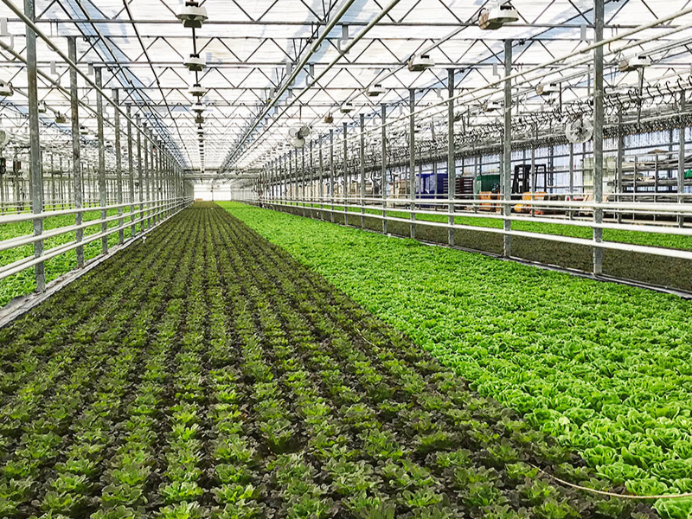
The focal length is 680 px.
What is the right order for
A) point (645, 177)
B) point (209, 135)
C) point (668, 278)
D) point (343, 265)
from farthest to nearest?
point (209, 135) > point (645, 177) > point (343, 265) > point (668, 278)

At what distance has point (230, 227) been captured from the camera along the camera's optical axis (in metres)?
23.1

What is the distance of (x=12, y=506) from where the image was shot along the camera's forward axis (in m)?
2.67

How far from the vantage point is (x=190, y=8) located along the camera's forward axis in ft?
29.8

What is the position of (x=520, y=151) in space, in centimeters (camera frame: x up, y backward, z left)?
(631, -3995, -1019)

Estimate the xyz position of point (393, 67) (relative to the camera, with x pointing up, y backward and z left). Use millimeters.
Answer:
(5672, -20092, -1389)

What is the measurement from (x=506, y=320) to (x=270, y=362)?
2.44 meters

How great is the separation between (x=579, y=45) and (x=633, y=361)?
1427 centimetres

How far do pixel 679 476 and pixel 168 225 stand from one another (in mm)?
24729

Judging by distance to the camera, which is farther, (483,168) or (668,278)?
(483,168)

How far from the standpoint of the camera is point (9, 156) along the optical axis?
4111 cm

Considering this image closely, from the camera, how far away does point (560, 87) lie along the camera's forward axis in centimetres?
1977

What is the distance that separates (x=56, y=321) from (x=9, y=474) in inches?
145

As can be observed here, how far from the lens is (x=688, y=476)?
3028mm

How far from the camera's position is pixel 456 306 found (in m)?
7.14

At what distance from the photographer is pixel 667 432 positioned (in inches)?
136

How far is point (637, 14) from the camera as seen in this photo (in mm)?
15283

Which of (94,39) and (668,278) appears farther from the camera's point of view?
(94,39)

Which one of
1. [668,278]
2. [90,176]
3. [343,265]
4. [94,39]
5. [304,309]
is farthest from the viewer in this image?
[90,176]

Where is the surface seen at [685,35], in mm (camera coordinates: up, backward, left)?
(5697, -17427, -8607)

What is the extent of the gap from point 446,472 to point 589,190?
2584 cm

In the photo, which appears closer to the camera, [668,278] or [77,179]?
[668,278]

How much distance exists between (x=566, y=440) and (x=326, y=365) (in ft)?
6.22
